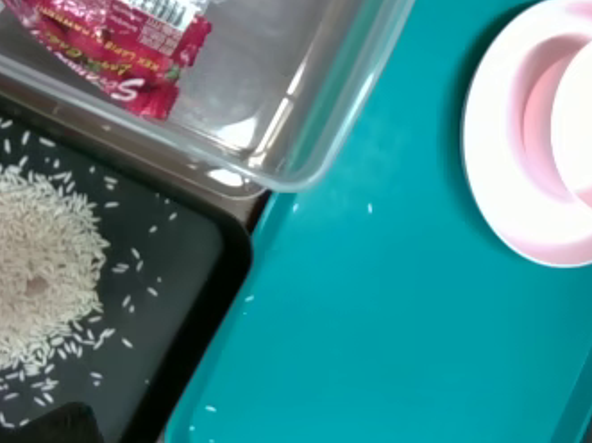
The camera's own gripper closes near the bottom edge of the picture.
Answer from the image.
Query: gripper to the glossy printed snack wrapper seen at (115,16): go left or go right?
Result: left
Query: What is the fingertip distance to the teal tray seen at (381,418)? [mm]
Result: around 320 millimeters
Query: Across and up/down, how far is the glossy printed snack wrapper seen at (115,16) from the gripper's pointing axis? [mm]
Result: 126 millimeters to the left, 43 millimeters up
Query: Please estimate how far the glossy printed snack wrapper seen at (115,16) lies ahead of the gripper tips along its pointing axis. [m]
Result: around 0.218 meters
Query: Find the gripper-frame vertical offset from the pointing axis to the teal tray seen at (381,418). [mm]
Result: 221 millimeters down
